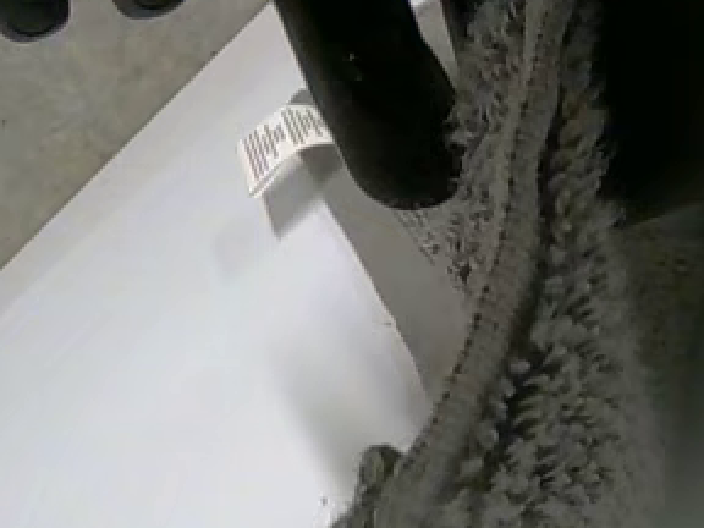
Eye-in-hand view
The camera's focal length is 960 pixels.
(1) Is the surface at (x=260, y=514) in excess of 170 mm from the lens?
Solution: Yes
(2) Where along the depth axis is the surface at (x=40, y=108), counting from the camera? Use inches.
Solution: Around 26.7 in.
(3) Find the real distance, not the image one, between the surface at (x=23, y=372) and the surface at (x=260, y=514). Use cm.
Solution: Looks like 27.6 cm.
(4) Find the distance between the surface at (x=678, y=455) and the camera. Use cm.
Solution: That's 16.0 cm.
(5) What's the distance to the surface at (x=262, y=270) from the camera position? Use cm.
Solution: 36.4 cm from the camera.
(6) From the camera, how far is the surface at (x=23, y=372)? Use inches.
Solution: Around 19.4 in.
